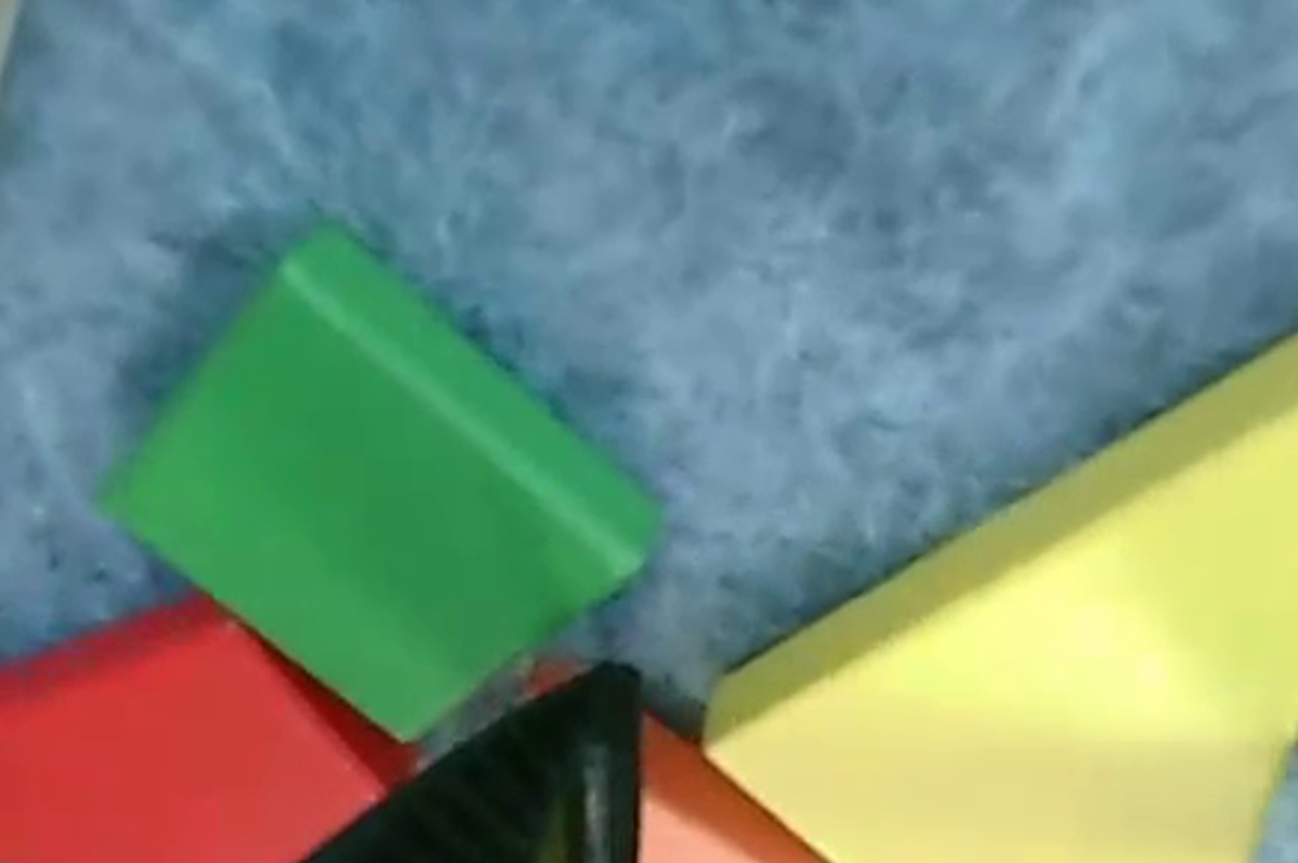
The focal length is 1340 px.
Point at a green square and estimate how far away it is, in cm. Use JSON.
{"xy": [349, 477], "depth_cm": 10.7}
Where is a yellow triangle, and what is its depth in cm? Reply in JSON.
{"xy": [1031, 739], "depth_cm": 11.3}
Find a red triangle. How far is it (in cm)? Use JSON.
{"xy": [150, 766], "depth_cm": 13.2}
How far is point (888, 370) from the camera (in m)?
0.105
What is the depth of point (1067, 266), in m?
0.098
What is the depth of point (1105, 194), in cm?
9.5
